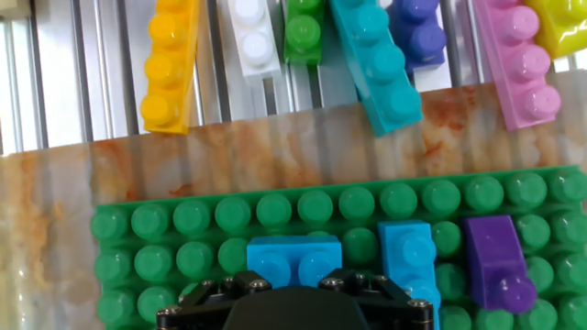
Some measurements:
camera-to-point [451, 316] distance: 31.4 cm.
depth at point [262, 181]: 35.8 cm.
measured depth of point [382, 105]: 31.5 cm.
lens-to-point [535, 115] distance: 32.1 cm.
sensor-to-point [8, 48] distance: 36.7 cm.
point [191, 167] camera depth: 35.9 cm.
